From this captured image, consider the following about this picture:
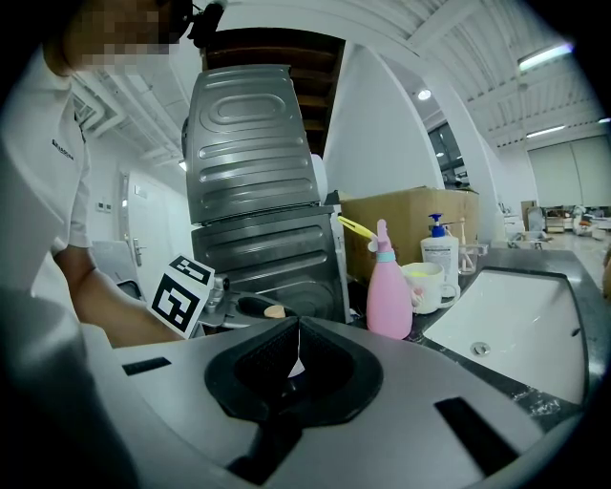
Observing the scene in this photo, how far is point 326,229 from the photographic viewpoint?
21.35 inches

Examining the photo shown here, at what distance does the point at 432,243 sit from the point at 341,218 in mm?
234

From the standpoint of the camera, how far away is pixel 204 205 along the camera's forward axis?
427 millimetres

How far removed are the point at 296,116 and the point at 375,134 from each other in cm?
90.7

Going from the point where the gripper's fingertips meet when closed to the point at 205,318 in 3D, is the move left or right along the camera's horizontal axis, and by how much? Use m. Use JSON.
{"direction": "left", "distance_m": 0.108}

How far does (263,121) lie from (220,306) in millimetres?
645

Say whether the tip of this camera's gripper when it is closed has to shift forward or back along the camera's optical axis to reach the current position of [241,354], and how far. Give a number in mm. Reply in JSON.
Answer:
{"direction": "back", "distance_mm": 51}

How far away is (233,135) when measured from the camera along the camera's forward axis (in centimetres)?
43.3

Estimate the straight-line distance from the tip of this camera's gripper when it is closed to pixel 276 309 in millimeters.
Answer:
111

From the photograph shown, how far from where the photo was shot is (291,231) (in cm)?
50.7

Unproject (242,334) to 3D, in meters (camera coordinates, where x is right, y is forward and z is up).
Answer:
(-0.038, 0.075, -0.054)

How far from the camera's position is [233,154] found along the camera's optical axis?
440mm

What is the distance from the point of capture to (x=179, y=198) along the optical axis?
7.671 feet

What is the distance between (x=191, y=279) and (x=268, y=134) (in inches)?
22.45

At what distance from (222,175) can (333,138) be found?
1691 mm

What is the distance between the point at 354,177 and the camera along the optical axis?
1.408 meters

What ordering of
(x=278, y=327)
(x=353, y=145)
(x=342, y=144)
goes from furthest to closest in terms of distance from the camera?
(x=342, y=144)
(x=353, y=145)
(x=278, y=327)

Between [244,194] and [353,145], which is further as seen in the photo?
[353,145]

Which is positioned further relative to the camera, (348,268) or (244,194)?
(348,268)

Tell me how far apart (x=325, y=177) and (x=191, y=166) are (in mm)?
522

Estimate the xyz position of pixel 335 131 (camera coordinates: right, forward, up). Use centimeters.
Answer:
(37.5, 147.2, 139.5)

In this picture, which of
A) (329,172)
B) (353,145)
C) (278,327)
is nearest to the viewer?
(278,327)

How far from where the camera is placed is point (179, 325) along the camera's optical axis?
0.121m

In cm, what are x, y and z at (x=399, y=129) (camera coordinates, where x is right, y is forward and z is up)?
(69.4, 77.4, 85.3)

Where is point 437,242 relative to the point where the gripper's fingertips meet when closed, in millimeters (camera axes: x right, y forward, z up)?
(317, 160, 61)

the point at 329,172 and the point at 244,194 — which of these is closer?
the point at 244,194

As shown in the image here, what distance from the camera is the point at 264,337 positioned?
7.6cm
